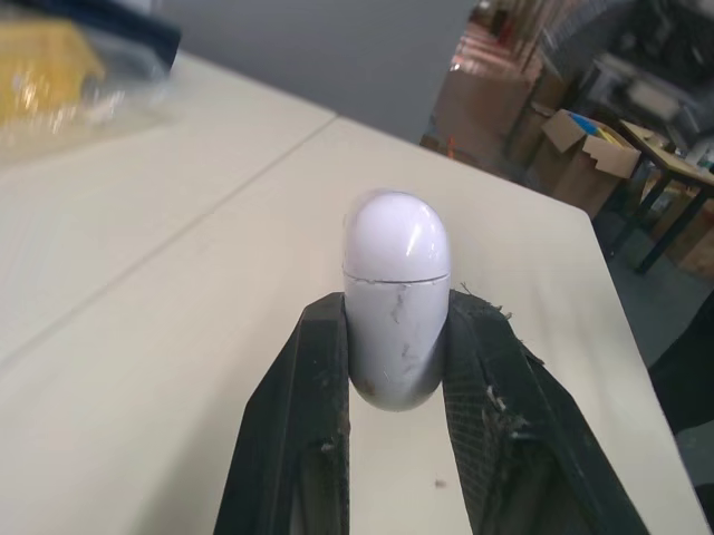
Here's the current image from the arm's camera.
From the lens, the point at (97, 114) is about 398 mm away.
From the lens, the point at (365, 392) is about 83 mm away.
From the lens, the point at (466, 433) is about 71 mm away.
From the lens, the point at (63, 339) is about 218 mm away.
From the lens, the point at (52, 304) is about 233 mm away.
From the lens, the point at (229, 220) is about 349 mm away.
